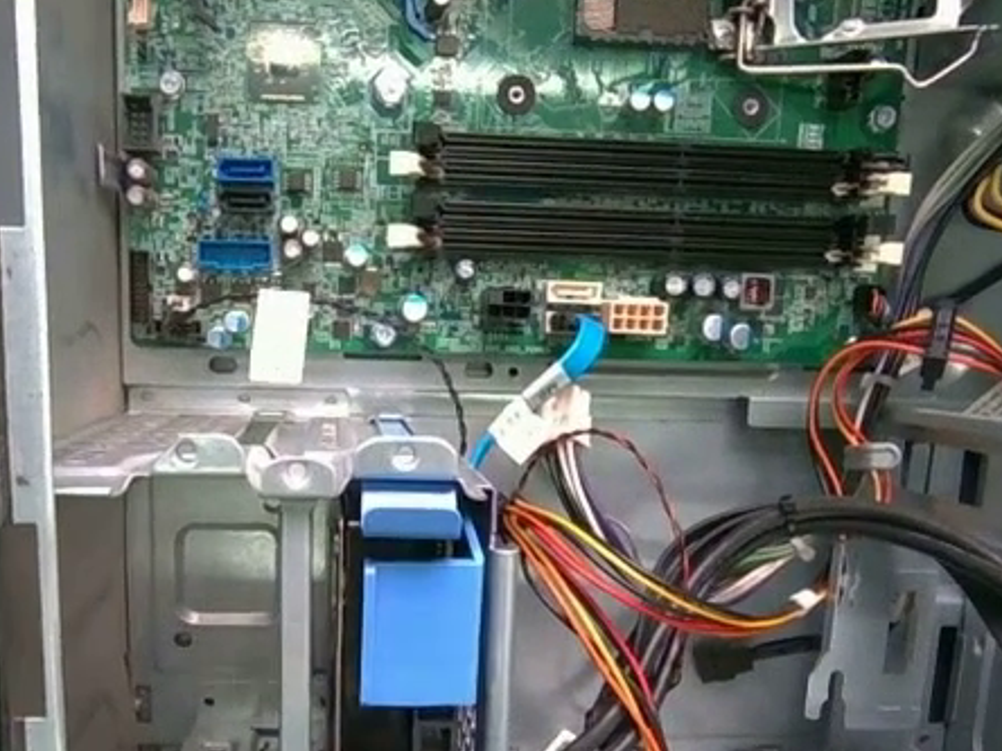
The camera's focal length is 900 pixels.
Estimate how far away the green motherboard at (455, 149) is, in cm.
28.2
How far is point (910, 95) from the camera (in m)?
0.293
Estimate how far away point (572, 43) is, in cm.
27.3
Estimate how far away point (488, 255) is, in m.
0.280
